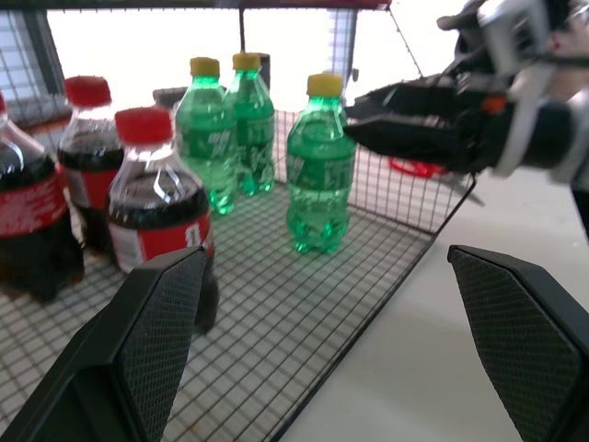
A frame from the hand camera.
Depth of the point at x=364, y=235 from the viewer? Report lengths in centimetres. 38.9
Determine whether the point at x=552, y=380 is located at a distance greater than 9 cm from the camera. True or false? false
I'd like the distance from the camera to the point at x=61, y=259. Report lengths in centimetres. 27.1
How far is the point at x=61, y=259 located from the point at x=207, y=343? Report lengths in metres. 0.127
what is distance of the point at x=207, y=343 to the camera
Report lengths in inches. 10.3
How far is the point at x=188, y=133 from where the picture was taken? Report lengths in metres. 0.353
